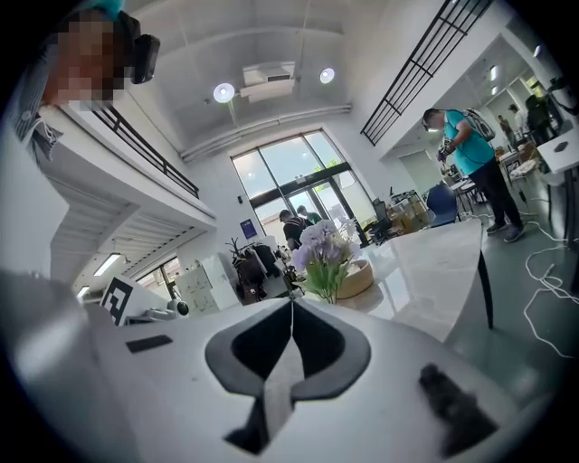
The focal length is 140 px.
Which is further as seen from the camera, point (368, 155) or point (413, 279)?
point (368, 155)

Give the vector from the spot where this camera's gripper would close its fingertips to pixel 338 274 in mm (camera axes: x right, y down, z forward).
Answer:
(100, 34, 152)

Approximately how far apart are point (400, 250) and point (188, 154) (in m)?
5.15

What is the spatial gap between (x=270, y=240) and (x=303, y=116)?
170.24 inches

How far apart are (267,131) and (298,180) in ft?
6.70

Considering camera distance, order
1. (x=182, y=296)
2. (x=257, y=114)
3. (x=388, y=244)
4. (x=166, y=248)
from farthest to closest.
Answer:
(x=257, y=114), (x=166, y=248), (x=182, y=296), (x=388, y=244)

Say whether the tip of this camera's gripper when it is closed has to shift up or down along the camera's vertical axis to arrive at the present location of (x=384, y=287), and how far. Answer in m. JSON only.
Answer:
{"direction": "down", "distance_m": 0.164}

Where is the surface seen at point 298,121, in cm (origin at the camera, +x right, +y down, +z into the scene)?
(24.2, -390.5, 410.0)

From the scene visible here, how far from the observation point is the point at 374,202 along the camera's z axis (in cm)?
340.1

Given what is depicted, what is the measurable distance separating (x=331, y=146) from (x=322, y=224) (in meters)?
5.42

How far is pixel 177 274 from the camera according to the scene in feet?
8.84

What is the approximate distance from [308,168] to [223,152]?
277.3 cm

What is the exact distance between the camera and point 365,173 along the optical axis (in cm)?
398.8

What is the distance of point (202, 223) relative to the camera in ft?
8.83

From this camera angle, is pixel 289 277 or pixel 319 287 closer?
pixel 319 287

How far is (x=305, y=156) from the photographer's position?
13.964ft

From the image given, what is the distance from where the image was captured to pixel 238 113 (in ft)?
11.41

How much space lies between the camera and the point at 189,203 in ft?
7.53

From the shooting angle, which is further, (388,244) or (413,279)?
(388,244)

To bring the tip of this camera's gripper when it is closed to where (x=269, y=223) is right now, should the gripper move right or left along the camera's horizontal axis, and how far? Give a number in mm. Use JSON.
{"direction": "left", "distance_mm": 630}

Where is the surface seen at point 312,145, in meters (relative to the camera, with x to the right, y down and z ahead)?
(0.731, -3.088, 4.406)

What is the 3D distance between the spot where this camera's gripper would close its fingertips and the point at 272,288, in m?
3.33

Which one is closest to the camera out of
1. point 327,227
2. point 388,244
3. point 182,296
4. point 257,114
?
point 327,227

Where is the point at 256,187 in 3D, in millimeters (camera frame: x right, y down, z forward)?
(-1058, -1286, 3871)

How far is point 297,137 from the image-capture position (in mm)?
4356

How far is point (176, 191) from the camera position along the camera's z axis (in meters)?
1.81

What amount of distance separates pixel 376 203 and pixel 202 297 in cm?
493.6
